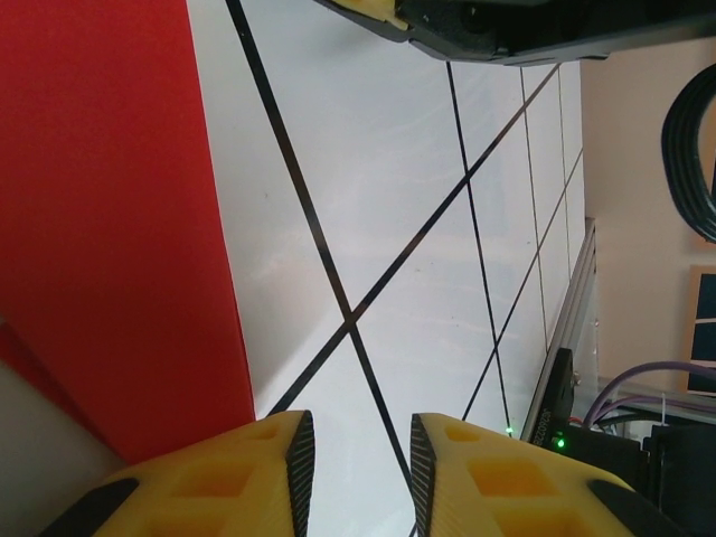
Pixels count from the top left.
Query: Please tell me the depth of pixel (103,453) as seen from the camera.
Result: 7.3 cm.
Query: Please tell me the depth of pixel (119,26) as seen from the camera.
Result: 6.8 cm.
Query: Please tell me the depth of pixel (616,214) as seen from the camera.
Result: 52.2 cm.
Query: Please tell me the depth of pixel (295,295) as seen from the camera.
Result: 10.9 cm.
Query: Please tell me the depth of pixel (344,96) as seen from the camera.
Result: 11.9 cm.
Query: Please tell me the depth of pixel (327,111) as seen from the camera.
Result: 11.4 cm.
